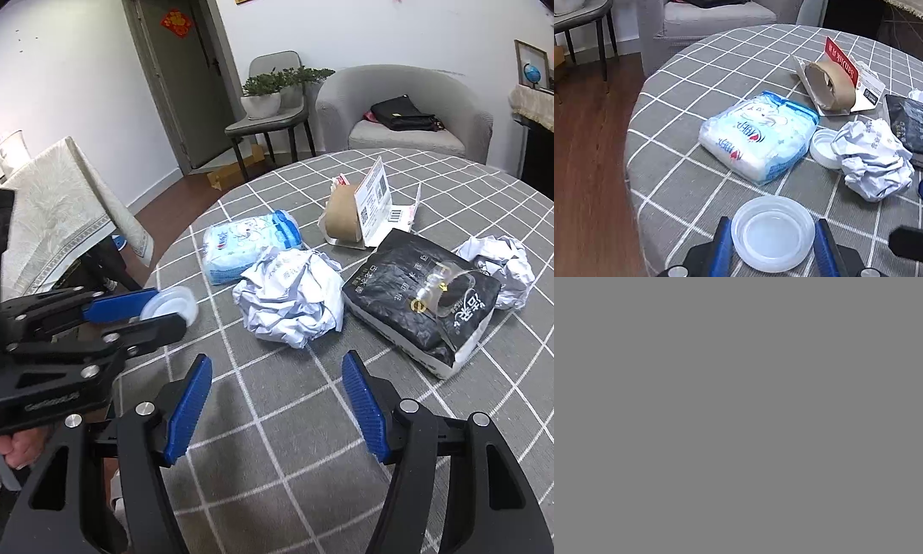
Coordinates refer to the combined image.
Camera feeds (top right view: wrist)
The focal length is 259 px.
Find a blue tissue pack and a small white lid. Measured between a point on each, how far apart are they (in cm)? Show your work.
Blue tissue pack: pixel (760, 133), depth ≈ 16.0 cm
Small white lid: pixel (823, 148), depth ≈ 17.6 cm
Difference across the image ≈ 4.3 cm
Depth difference = 17.6 − 16.0 = 1.6 cm
Total distance = √(difference across the image² + depth difference²) = √(4.3² + 1.6²) = 4.6 cm
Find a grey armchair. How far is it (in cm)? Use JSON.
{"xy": [719, 19], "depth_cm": 90.9}
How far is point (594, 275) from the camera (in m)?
0.519
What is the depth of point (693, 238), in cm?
12.6
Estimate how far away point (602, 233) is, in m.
0.610
